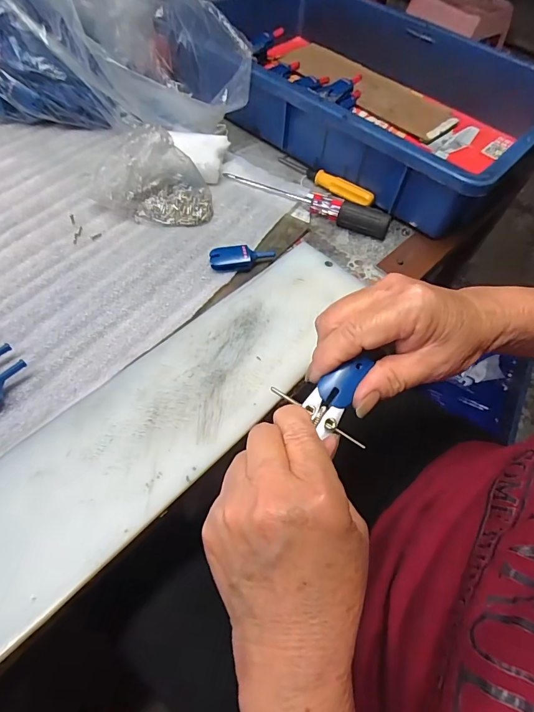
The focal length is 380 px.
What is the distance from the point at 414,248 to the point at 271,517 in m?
0.318

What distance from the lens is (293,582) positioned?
154 mm

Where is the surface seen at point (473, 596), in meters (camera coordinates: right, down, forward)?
(0.094, 0.109, 0.175)

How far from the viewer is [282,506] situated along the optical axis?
0.155 meters

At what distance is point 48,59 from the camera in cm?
38.5

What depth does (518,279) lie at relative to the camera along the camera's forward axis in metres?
1.430

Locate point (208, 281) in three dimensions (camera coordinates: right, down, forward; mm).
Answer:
(-50, -64, 331)

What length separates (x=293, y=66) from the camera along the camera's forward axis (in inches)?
21.18

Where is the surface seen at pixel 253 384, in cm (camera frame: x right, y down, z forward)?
(-1.0, 2.0, 27.5)

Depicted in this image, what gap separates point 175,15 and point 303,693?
0.571 m

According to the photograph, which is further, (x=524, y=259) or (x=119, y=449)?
(x=524, y=259)

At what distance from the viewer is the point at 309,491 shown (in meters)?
0.157

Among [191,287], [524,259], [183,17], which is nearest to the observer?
[191,287]

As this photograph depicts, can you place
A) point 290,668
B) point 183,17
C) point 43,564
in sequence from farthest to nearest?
1. point 183,17
2. point 43,564
3. point 290,668

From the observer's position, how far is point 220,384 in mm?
272

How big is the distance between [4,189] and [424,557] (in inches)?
18.69

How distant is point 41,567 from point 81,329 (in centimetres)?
16.2

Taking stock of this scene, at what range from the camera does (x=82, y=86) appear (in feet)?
1.305

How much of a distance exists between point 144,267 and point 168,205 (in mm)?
78

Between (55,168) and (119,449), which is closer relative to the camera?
(119,449)

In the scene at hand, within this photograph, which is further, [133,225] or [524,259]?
[524,259]

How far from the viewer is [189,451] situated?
0.805 feet

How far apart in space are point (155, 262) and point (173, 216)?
59 mm
